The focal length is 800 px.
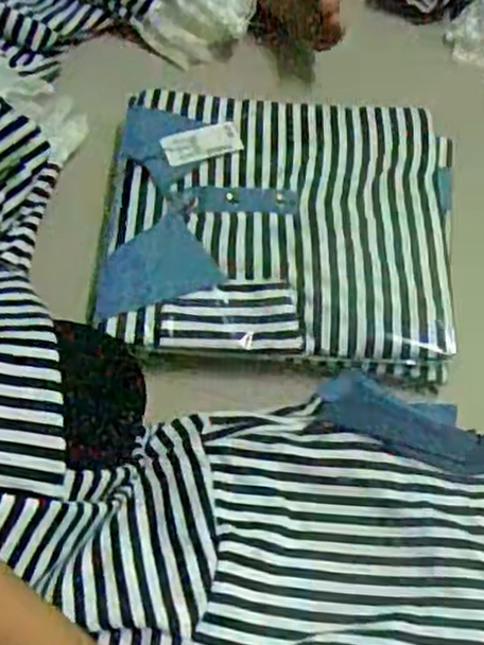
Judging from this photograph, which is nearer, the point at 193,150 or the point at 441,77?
the point at 193,150

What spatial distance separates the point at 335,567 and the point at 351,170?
33.8cm

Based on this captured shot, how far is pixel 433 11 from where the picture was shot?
88.4 cm

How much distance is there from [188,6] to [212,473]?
19.20 inches

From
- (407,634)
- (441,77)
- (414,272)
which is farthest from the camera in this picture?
(441,77)

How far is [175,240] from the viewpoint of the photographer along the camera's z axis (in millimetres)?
662

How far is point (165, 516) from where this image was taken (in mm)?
558

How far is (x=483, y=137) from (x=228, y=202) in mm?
388

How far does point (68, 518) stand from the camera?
503 mm

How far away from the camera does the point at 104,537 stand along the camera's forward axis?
0.545 metres

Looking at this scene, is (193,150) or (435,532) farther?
(193,150)

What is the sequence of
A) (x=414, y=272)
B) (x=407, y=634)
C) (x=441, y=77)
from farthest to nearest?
(x=441, y=77) → (x=414, y=272) → (x=407, y=634)

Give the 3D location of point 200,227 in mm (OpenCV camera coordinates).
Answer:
(-33, -78, 663)

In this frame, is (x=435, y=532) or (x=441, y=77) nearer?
(x=435, y=532)

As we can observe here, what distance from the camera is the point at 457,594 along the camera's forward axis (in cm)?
54.4

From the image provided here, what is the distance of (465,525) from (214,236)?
0.299 m

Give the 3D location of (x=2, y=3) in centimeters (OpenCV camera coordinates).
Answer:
(-22.4, -30.2, 77.6)

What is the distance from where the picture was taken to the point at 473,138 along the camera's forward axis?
2.975 ft

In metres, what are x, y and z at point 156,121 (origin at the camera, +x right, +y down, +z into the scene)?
(-0.075, -0.180, 0.724)

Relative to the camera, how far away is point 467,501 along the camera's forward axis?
577mm

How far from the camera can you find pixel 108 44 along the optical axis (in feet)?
2.721

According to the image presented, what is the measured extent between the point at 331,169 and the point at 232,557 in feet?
1.141

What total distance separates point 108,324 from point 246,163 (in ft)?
0.629
